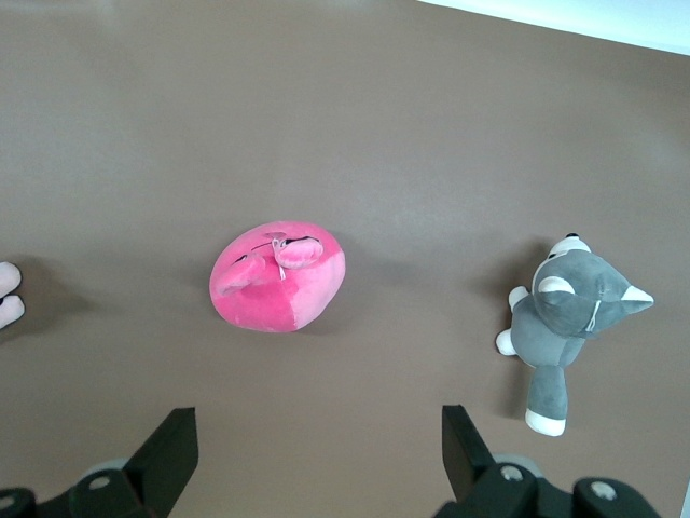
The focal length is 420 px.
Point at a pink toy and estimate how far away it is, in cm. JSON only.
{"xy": [278, 274], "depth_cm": 50.3}
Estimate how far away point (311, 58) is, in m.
0.64
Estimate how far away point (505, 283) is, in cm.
66.5
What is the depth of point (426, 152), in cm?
64.9
